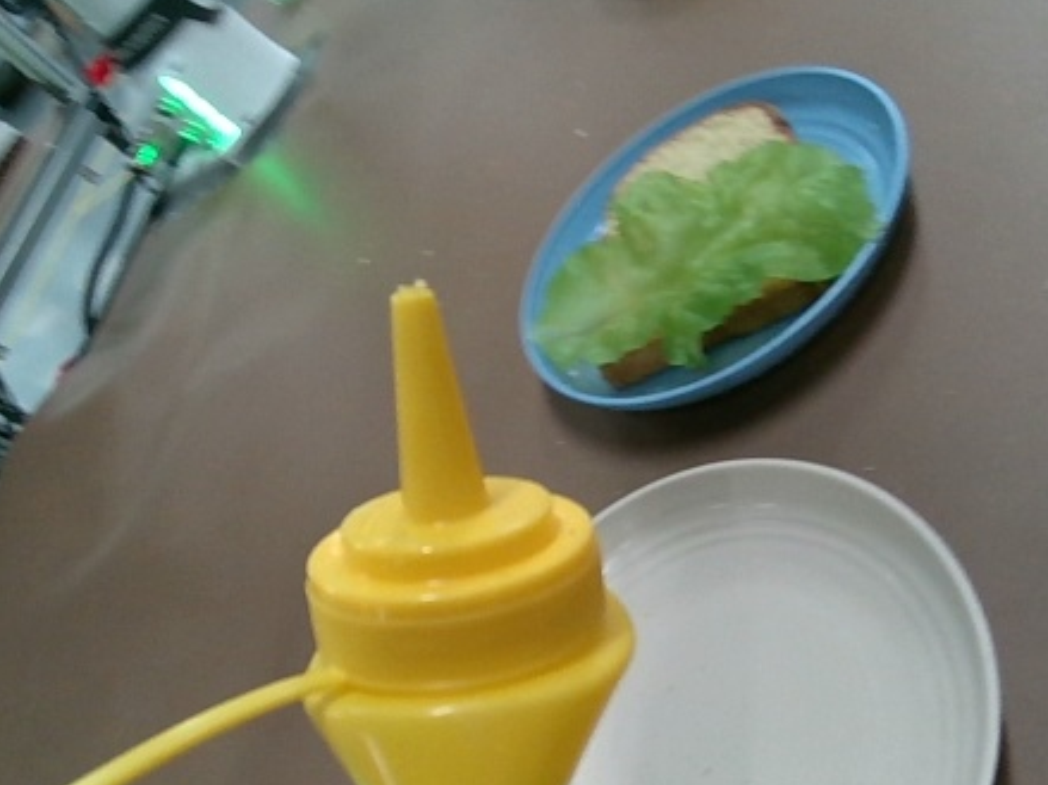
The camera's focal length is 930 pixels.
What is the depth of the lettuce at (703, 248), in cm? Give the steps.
True size ≈ 15.7 cm
Opposite edges: (544, 350), (842, 160)
Apparent size = sqrt((842 - 544)^2 + (350 - 160)^2) = 353 px
Depth = focal length * true size / apparent size = 930 * 15.7 / 353 = 41.4 cm
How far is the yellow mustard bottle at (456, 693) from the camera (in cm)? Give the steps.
True size ≈ 3.6 cm
Opposite edges: (318, 653), (591, 733)
Apparent size = sqrt((591 - 318)^2 + (733 - 653)^2) = 284 px
Depth = focal length * true size / apparent size = 930 * 3.6 / 284 = 11.8 cm
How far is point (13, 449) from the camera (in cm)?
92.4
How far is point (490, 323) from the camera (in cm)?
54.0
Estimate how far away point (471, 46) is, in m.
0.756
